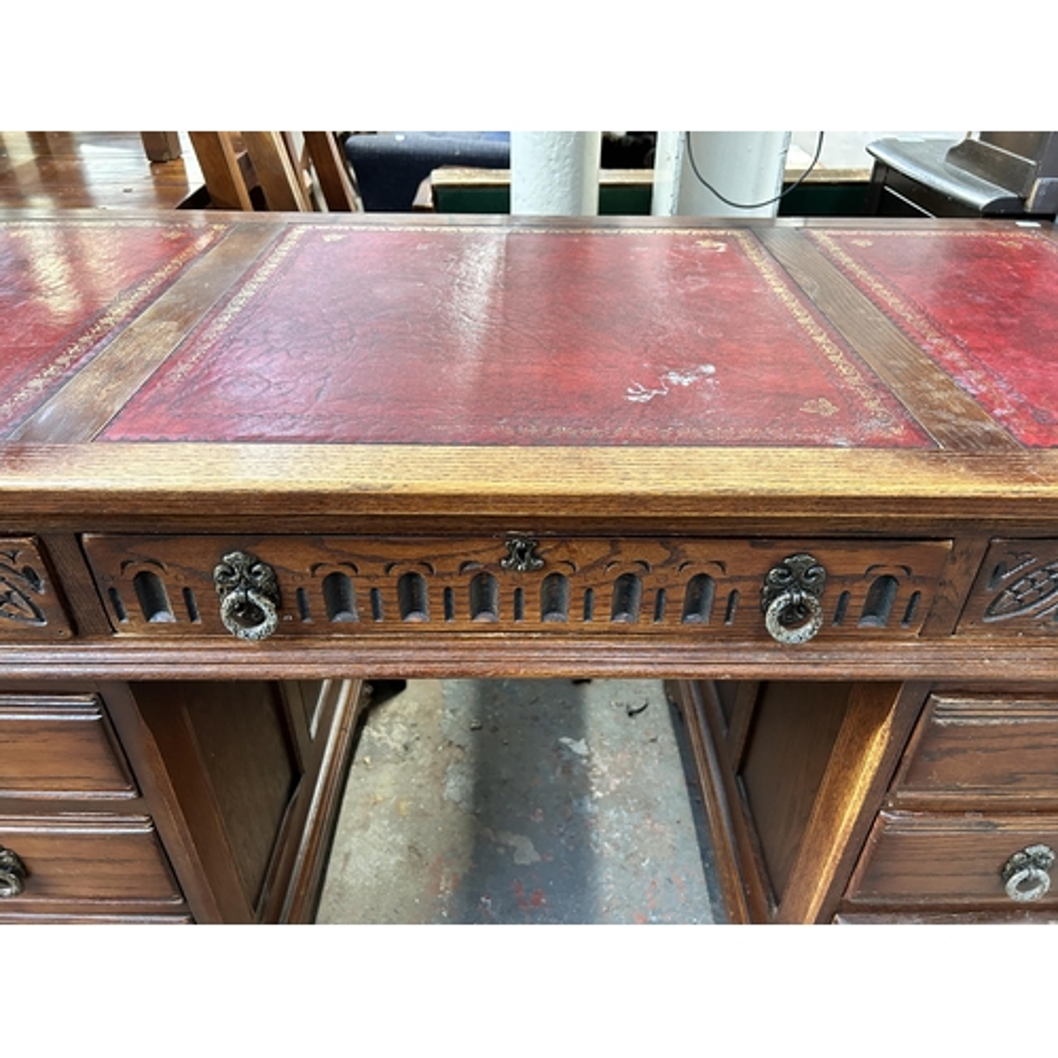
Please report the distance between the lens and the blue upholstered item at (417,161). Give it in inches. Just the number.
87.7
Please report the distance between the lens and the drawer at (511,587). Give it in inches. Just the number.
32.1
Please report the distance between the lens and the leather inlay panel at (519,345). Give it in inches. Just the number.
36.0
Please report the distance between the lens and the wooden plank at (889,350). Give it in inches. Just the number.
35.6
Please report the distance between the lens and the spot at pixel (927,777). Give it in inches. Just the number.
35.8
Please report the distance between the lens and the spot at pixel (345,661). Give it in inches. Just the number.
32.9
